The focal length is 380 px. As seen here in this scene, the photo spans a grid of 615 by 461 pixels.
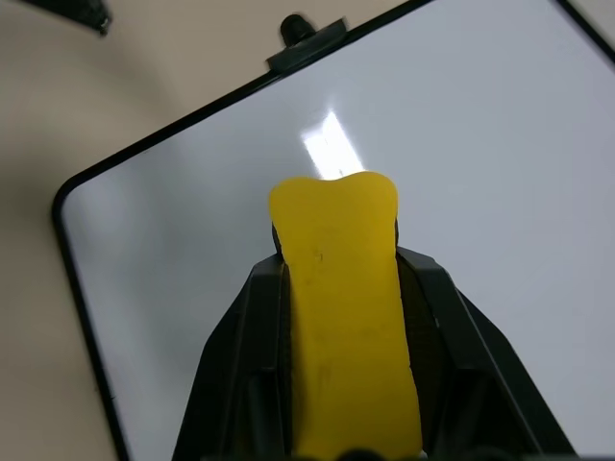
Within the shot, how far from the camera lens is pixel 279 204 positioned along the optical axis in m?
0.10

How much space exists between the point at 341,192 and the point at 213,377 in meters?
0.05

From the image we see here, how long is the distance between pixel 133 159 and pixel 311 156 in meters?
0.07

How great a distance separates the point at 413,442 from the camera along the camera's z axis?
0.238 ft

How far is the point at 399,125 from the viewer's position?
13.3cm

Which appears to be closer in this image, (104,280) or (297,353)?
(297,353)

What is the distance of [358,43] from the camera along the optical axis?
0.468 ft

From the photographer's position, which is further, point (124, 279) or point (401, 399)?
point (124, 279)

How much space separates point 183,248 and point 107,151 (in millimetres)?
57

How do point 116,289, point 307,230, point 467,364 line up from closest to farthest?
1. point 467,364
2. point 307,230
3. point 116,289

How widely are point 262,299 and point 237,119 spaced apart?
0.09 metres

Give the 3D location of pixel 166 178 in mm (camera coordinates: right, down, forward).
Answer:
(-51, -19, 141)

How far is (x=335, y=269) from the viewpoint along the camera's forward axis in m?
0.09

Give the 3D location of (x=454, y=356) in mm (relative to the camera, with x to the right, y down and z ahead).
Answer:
(25, 21, 63)

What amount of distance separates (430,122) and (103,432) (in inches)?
6.00

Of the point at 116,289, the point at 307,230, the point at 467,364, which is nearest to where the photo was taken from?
the point at 467,364

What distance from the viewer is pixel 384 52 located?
0.14 meters

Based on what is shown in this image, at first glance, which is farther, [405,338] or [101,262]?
[101,262]

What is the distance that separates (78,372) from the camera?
13.0 cm

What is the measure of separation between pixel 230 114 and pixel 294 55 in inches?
1.30

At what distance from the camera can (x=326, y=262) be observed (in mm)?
88

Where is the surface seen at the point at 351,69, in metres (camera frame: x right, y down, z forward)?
(0.018, -0.060, 0.141)

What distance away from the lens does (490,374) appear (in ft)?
0.20
